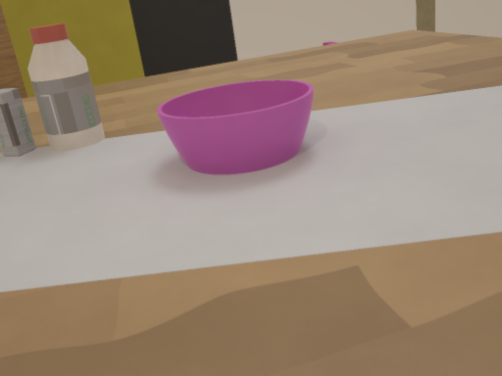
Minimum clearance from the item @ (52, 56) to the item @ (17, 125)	0.014 m
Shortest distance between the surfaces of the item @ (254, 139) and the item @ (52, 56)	0.107 m
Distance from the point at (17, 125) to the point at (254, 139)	0.252 m
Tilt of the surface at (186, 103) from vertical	11°
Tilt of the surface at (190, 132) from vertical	14°
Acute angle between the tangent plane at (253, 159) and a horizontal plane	68°
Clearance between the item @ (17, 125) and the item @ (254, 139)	0.163 m
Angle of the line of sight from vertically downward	69°
